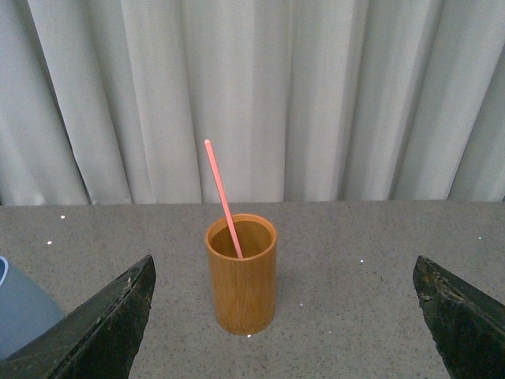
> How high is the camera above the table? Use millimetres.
about 350 millimeters
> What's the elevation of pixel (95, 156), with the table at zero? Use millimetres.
about 112 millimeters
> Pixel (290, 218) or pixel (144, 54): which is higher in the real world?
pixel (144, 54)
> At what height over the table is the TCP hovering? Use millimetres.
about 279 millimeters
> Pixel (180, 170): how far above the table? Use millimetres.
about 76 millimeters
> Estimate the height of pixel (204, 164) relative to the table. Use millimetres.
about 78 millimeters
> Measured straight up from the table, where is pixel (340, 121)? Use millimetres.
about 167 millimeters
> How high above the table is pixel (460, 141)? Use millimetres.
about 132 millimeters
